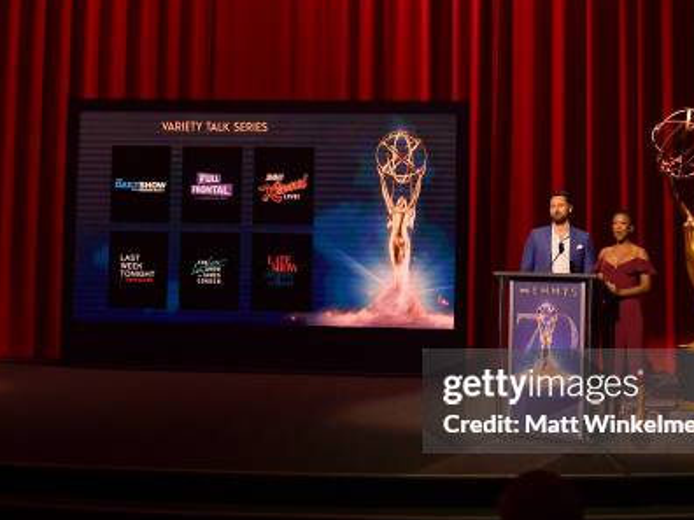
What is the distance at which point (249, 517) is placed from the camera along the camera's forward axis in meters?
3.17

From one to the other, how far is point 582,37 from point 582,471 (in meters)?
4.67

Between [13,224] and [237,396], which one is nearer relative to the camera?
[237,396]

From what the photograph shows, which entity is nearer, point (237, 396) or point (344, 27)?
point (237, 396)

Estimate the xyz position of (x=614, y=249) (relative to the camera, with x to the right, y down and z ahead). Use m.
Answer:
(1.68, -0.06, 4.98)

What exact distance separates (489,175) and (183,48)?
3012mm

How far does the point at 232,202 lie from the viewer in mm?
6450

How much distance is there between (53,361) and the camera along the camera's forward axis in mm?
6948

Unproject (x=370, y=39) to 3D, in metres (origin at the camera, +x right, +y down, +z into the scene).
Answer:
(0.21, -1.95, 7.02)

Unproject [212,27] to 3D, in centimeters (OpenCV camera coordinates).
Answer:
(-122, -211, 716)

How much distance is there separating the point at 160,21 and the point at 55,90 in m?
1.15

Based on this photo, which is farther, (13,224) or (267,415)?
(13,224)

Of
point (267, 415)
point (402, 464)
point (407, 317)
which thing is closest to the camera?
point (402, 464)

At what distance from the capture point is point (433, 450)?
3.84m

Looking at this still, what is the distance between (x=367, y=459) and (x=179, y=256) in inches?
129

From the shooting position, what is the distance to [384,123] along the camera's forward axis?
21.3 feet

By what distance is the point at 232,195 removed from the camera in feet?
21.2

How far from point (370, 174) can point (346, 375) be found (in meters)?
1.66

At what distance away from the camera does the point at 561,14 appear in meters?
6.94

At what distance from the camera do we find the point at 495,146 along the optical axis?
6.94 metres

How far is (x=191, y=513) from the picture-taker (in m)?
3.17

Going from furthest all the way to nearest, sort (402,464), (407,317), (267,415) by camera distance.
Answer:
(407,317)
(267,415)
(402,464)

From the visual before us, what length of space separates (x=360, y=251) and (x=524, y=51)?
237 centimetres
